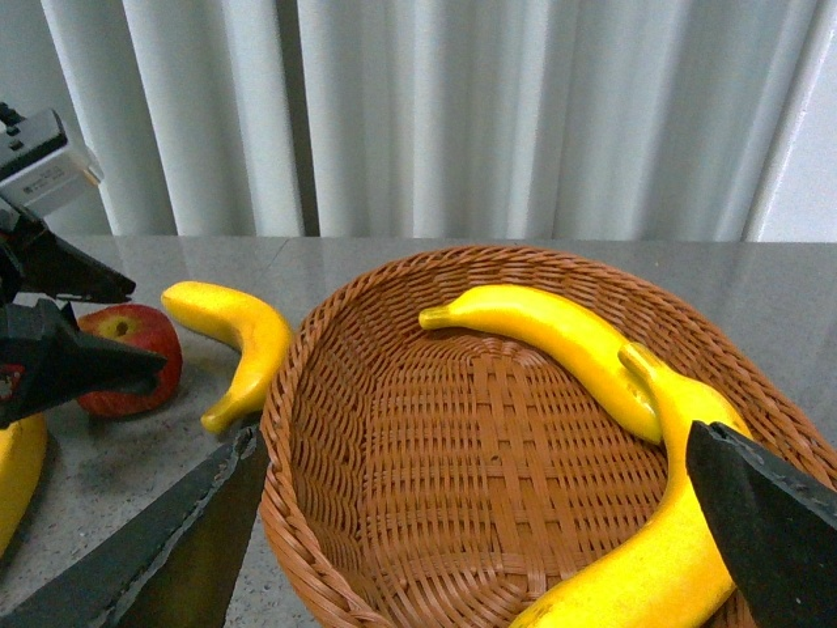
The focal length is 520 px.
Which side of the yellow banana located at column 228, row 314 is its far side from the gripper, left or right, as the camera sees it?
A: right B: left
B: left
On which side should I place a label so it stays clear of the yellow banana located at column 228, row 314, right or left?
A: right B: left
A: right
